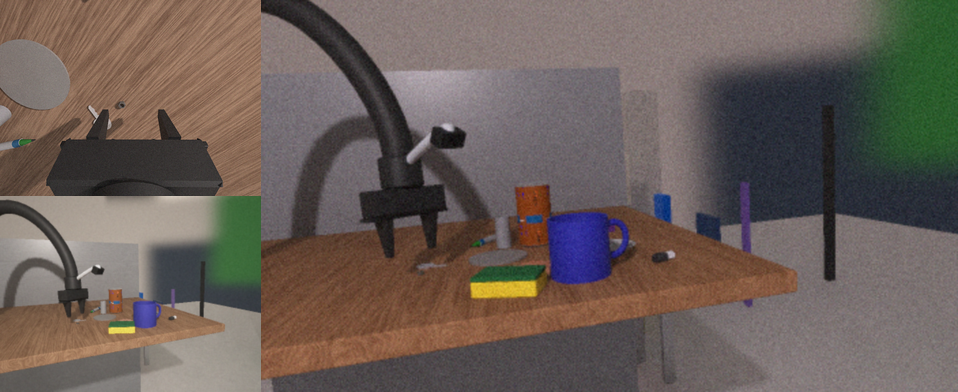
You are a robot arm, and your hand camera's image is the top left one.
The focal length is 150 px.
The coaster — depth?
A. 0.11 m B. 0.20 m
B
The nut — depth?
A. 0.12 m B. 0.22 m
B
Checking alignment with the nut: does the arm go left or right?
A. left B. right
A
